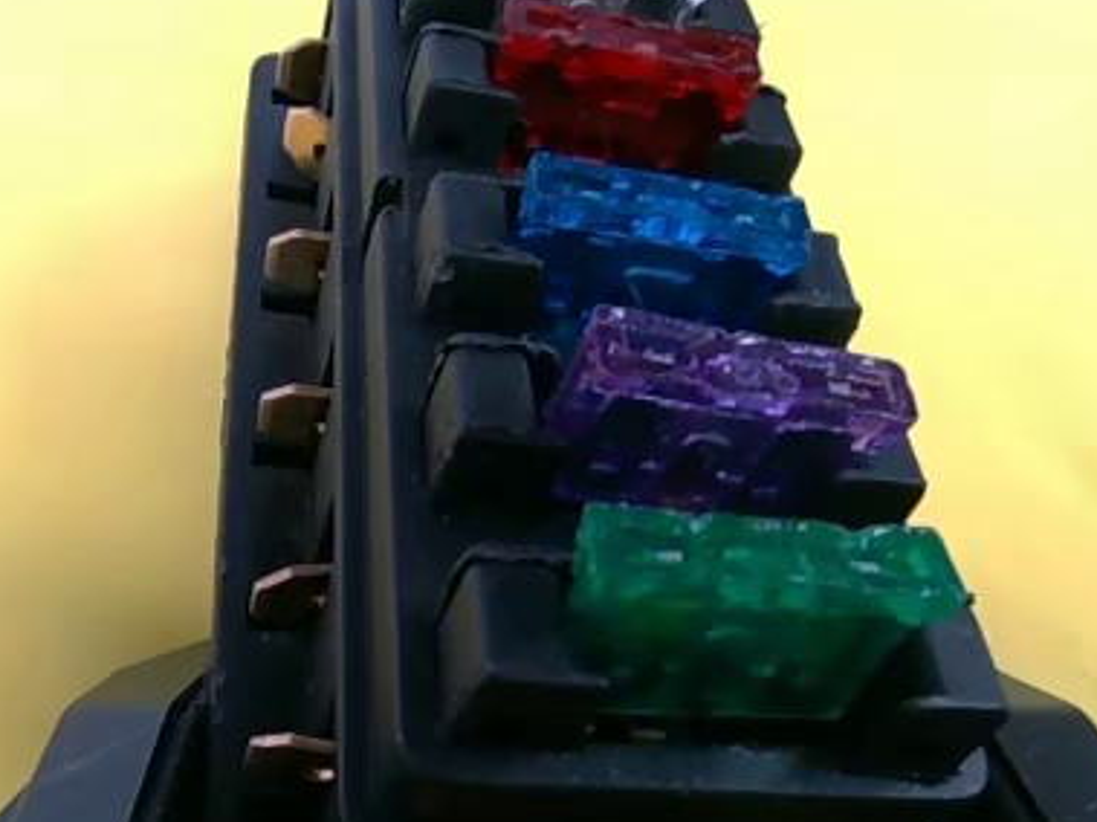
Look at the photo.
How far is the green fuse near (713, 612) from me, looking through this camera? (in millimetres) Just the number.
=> 61
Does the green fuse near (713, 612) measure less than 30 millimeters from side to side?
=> yes
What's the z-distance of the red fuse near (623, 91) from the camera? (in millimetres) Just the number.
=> 91
